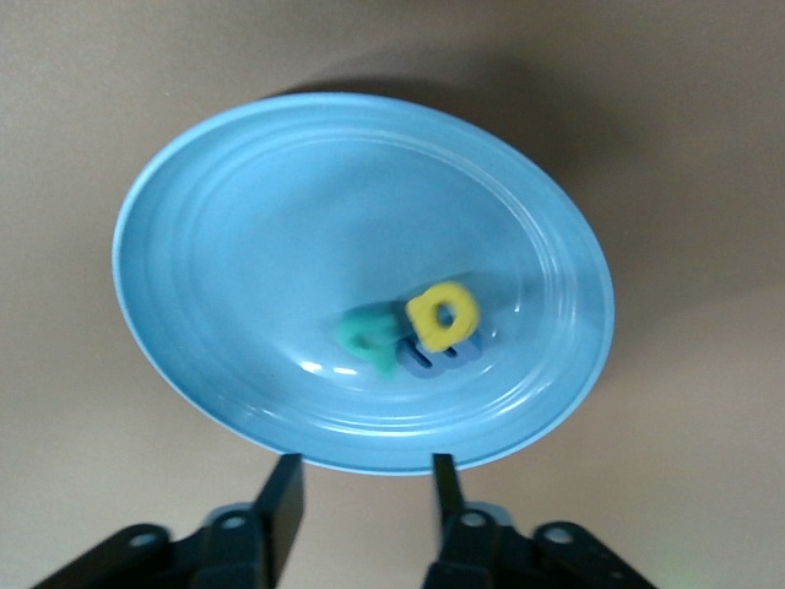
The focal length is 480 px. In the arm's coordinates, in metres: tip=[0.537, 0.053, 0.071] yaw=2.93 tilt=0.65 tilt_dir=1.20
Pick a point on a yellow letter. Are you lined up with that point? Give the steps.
Yellow letter: pixel (439, 313)
Where the gripper would land, going straight down: (390, 340)
Error right in the image ≈ 0.022 m
Error up in the image ≈ 0.020 m
Image right, in the arm's axes = (cos(yaw), sin(yaw)) = (cos(2.93), sin(2.93)) = (-0.978, 0.210)
Image up, in the arm's axes = (-sin(yaw), cos(yaw)) = (-0.210, -0.978)
Move = error right * image right + error up * image up = 0.022 * (-0.978, 0.210) + 0.020 * (-0.210, -0.978) = (-0.026, -0.015) m
Target = tip + move = (0.537, 0.053) + (-0.026, -0.015) = (0.511, 0.038) m
Distance to move = sqrt((-0.026)^2 + (-0.015)^2) = 0.030 m
Lined up (within 0.02 m)? 0.030 >= 0.02, so no
